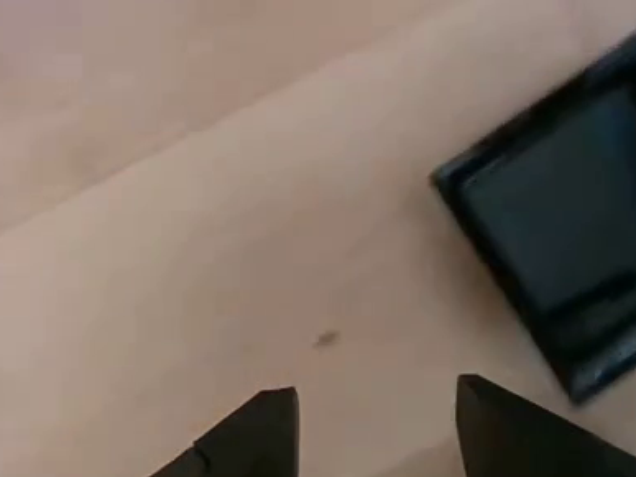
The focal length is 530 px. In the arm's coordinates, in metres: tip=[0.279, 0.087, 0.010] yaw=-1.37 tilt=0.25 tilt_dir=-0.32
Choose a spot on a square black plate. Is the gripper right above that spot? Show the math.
Square black plate: pixel (612, 199)
Spot straight below the gripper: (356, 371)
Gap right in the image ≈ 0.058 m
Gap up in the image ≈ 0.040 m
Image right, in the arm's axes = (cos(yaw), sin(yaw)) = (cos(-1.37), sin(-1.37)) = (0.199, -0.980)
Image up, in the arm's axes = (-sin(yaw), cos(yaw)) = (0.980, 0.199)
Move = gap right × image right + gap up × image up = 0.058 × (0.199, -0.980) + 0.040 × (0.980, 0.199) = (0.051, -0.049) m
New position = tip + move = (0.279, 0.087) + (0.051, -0.049) = (0.330, 0.038) m
Distance to move = √(0.051² + (-0.049)²) = 0.071 m
Lined up (within 0.02 m)? 0.071 ≥ 0.02, so no
